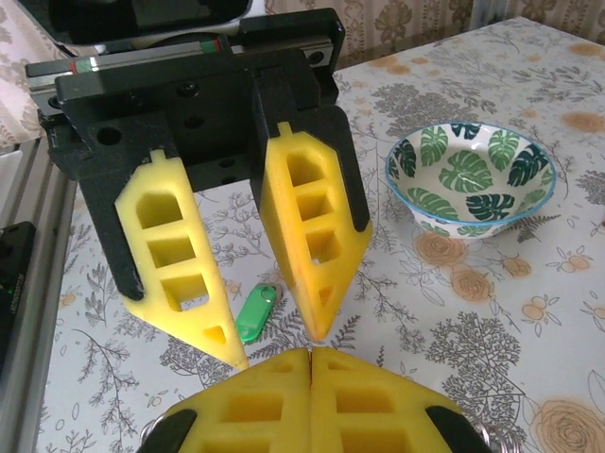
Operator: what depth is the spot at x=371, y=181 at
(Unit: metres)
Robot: The spot at x=371, y=181 sits about 0.370 metres away.
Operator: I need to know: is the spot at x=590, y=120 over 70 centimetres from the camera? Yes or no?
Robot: no
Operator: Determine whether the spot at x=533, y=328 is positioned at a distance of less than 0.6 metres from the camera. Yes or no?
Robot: yes
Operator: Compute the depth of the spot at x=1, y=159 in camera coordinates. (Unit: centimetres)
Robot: The depth is 51.5 centimetres.
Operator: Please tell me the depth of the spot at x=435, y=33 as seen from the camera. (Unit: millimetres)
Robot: I'd estimate 657 millimetres.
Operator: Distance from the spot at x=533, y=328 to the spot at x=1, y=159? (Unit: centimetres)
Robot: About 66.3 centimetres.
